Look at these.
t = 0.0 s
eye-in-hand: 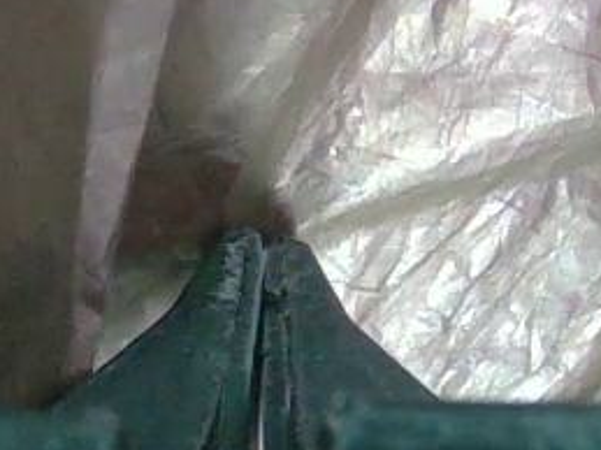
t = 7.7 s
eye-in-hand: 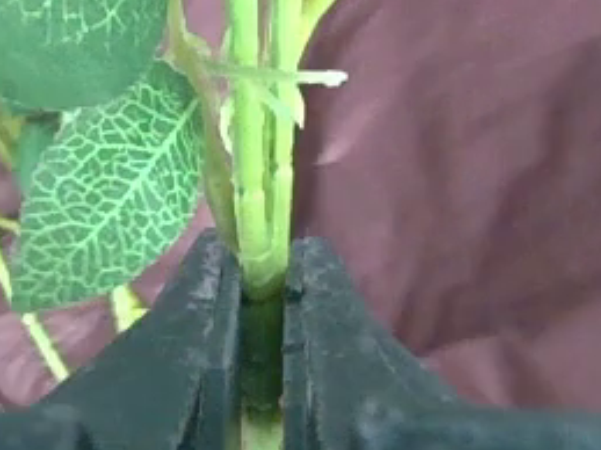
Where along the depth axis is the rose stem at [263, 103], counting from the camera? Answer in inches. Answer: around 4.4 in
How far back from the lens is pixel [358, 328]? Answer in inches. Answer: around 4.0 in
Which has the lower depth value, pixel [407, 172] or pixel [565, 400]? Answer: pixel [565, 400]
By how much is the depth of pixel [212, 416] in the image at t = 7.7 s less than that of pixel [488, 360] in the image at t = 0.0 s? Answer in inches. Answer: 3.6 in
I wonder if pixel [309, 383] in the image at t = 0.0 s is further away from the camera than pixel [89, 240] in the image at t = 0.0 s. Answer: no
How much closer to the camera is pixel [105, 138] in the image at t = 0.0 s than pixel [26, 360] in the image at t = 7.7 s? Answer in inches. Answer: 11.2 in
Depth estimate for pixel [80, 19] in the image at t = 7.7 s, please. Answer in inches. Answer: around 4.1 in
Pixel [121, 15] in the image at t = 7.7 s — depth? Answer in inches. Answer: around 4.2 in
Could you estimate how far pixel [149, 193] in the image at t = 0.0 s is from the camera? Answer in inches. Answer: around 5.3 in
